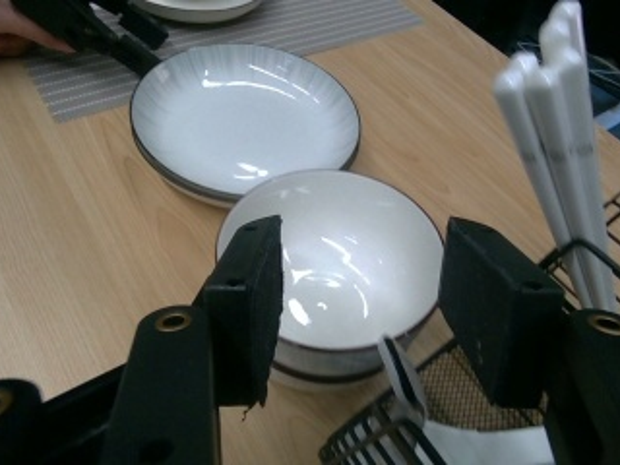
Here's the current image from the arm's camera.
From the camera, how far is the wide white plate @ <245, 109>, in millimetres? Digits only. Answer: 374
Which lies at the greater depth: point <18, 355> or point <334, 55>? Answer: point <334, 55>
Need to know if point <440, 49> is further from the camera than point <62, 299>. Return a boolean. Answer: true
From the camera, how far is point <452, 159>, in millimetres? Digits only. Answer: 398
